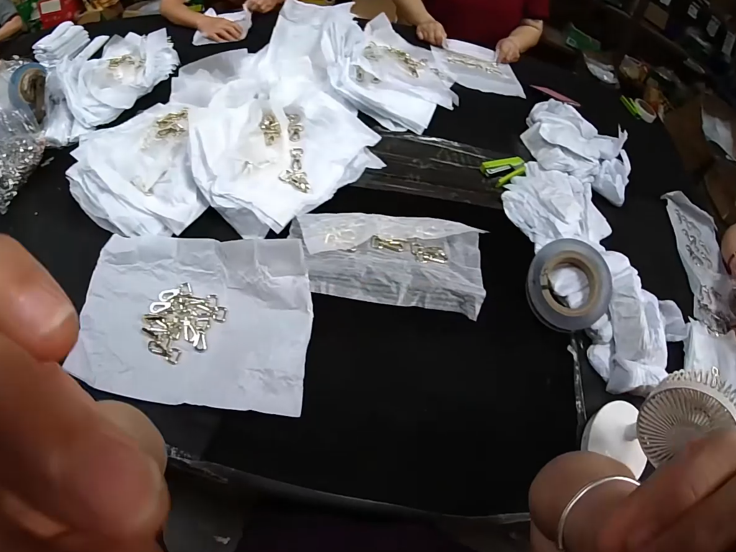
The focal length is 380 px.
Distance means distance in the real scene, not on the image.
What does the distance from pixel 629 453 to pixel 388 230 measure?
0.511 meters

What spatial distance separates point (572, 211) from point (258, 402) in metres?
0.586

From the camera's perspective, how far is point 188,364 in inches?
16.94

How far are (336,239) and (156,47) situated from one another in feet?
2.351

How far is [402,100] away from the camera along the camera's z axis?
2.337ft

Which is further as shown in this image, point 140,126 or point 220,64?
point 220,64

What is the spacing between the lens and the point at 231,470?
0.381m

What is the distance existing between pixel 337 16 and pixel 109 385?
82.1 cm

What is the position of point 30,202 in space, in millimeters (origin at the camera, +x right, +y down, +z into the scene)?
(-707, -152, 558)

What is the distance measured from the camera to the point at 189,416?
39.7 cm

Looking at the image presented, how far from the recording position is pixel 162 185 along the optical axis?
513 millimetres

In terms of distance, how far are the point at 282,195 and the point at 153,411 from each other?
354 millimetres

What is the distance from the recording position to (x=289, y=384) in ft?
1.424

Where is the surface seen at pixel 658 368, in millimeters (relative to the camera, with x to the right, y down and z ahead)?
(484, 153, 477)

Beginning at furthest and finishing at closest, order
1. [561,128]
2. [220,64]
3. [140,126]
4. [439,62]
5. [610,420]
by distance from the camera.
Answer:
[439,62], [561,128], [220,64], [140,126], [610,420]

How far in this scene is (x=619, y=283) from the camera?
51.0 cm

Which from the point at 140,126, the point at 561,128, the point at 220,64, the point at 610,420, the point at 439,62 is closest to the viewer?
the point at 610,420

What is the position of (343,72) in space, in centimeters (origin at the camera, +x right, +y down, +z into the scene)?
(-4.1, -40.4, 68.2)

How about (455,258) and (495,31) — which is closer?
(455,258)

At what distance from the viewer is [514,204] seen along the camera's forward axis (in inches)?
25.22

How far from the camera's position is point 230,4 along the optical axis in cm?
99.1

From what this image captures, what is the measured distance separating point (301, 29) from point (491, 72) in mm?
523

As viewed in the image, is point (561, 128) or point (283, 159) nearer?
point (283, 159)
